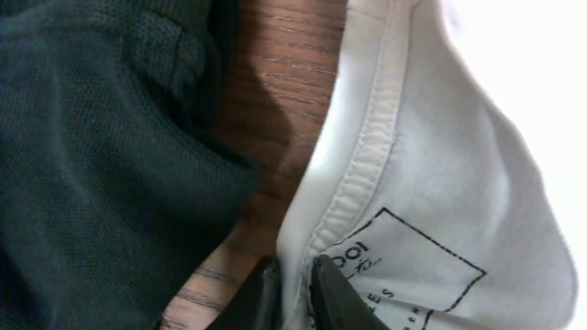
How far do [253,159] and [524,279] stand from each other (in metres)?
0.093

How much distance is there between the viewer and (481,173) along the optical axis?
9.5 centimetres

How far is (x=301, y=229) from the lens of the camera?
0.309ft

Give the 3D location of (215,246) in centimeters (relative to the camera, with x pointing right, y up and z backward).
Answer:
(-2.4, -2.4, -8.7)

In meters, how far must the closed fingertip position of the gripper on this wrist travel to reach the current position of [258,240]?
0.015

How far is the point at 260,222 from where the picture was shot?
0.101 metres

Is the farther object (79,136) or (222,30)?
(222,30)

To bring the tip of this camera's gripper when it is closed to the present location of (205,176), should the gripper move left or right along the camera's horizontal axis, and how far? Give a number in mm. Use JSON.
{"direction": "left", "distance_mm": 20}

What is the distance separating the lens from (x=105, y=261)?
0.071 meters

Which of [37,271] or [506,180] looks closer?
[37,271]

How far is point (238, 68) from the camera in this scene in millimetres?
109

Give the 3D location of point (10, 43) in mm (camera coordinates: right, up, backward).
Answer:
(-69, 29, -71)

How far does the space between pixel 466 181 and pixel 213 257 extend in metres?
0.087

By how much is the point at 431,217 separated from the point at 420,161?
1.8cm

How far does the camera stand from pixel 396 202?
3.75 inches

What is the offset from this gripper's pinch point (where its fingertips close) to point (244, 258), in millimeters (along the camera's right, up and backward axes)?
(-17, 2, -5)

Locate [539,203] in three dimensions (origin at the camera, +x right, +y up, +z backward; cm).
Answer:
(7.5, -1.2, -9.1)

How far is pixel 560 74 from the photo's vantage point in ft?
0.313

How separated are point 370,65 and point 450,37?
29 millimetres

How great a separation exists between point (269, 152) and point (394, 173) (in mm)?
43

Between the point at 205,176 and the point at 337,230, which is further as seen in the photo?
the point at 337,230

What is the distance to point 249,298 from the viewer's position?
6.6 centimetres

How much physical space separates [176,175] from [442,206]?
0.259ft

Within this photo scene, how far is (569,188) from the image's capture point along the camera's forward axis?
0.299 ft
